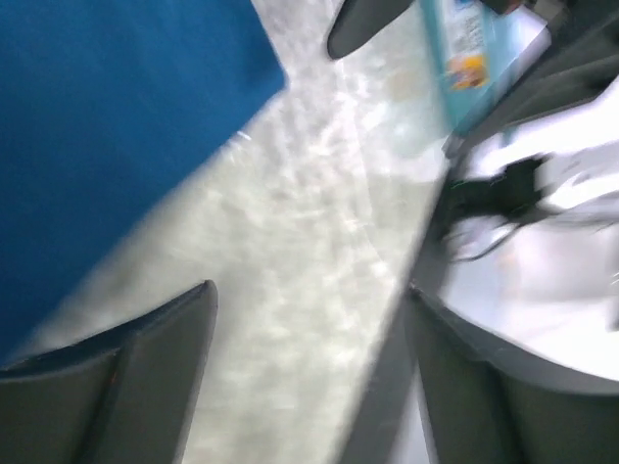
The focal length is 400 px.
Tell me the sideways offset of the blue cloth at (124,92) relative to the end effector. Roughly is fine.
9 cm left or so.

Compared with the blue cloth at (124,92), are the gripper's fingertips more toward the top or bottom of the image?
The gripper's fingertips are nearer the bottom of the image than the blue cloth at (124,92).

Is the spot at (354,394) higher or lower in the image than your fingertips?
In the image, the spot at (354,394) appears lower than the fingertips.

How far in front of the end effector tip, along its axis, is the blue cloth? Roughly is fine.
I'd say 9 cm.

